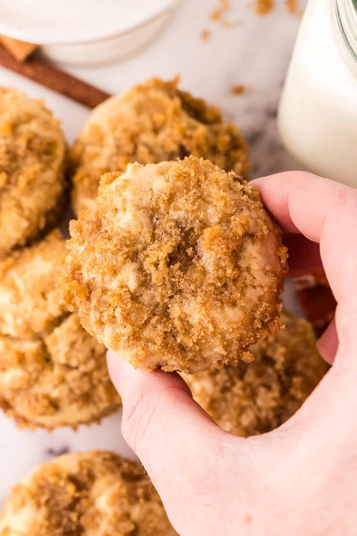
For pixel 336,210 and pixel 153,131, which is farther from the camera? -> pixel 153,131
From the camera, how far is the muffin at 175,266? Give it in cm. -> 27.0
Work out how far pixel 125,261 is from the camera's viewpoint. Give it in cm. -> 26.8
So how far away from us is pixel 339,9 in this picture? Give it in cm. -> 30.3
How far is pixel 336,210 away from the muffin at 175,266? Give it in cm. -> 5.4
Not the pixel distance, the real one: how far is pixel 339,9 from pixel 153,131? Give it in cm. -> 10.4
